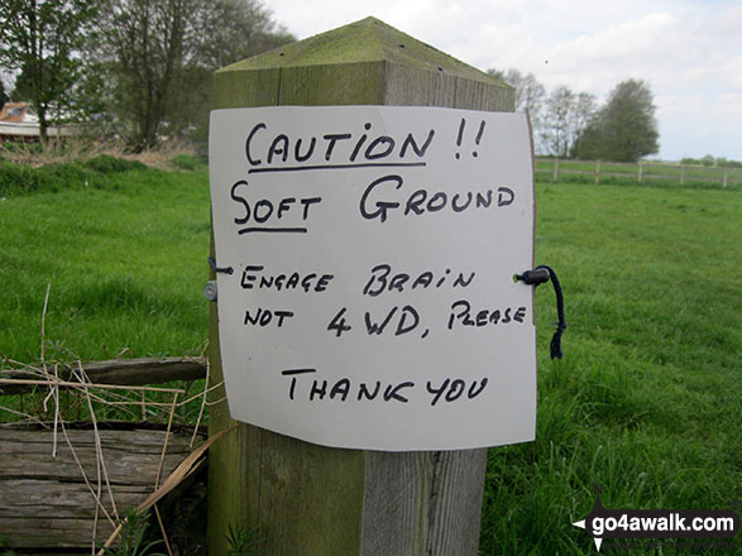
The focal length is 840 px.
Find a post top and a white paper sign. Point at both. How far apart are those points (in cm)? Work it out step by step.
Post top: at (363, 49), depth ≈ 51.8 cm
White paper sign: at (377, 273), depth ≈ 51.7 cm
Difference across the image ≈ 13.8 cm
Depth difference = 51.8 − 51.7 = 0.1 cm
Distance = √(difference across the image² + depth difference²) = √(13.8² + 0.1²) = 13.8 cm
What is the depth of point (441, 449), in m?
0.536
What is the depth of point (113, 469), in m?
0.620
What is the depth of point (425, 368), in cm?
52.8
